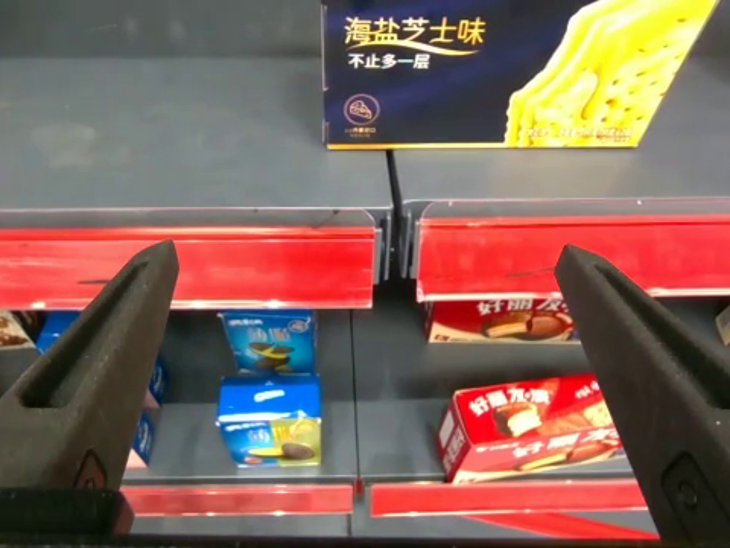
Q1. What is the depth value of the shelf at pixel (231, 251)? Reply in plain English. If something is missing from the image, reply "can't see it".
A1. That's 8.7 inches.

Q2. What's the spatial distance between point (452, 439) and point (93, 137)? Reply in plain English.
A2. Around 17.0 inches, point to point.

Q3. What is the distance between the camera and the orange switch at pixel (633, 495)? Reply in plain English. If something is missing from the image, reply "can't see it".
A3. can't see it

